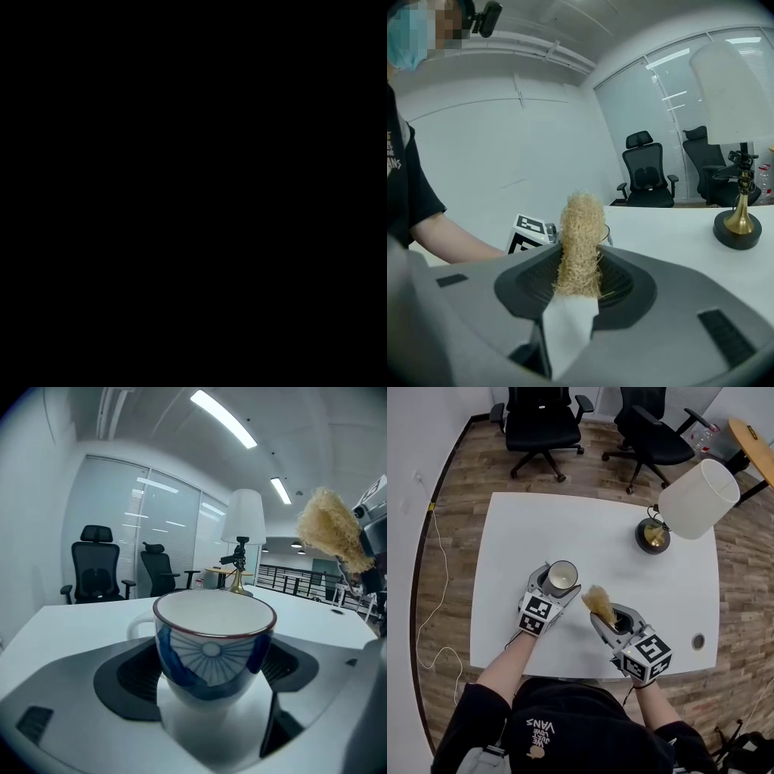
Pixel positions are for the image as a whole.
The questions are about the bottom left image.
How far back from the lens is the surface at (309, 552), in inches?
125.4 in
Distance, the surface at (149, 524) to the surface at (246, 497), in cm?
178.2 cm
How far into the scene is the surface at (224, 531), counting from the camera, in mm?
347 mm
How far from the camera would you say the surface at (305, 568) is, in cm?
341.8 cm
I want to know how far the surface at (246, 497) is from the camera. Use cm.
28.8 cm
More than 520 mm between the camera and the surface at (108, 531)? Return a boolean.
true
